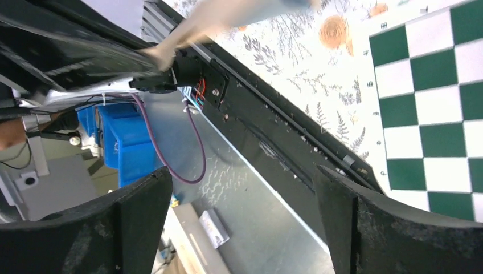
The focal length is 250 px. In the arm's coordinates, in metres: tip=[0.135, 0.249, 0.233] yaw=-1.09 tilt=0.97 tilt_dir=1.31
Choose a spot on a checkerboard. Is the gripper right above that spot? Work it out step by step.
Checkerboard: pixel (423, 52)
Going straight down, the gripper lands at: (382, 118)
Gap right in the picture ≈ 0.031 m
Gap up in the picture ≈ 0.074 m
Picture right, in the arm's axes = (cos(yaw), sin(yaw)) = (cos(-1.09), sin(-1.09)) = (0.462, -0.887)
Picture up, in the arm's axes = (-sin(yaw), cos(yaw)) = (0.887, 0.462)
Move = gap right × picture right + gap up × picture up = 0.031 × (0.462, -0.887) + 0.074 × (0.887, 0.462) = (0.080, 0.007) m
Target = tip + move = (0.135, 0.249) + (0.080, 0.007) = (0.215, 0.256) m
Length of the move = √(0.080² + 0.007²) = 0.080 m
Lined up (within 0.02 m)? 0.080 ≥ 0.02, so no
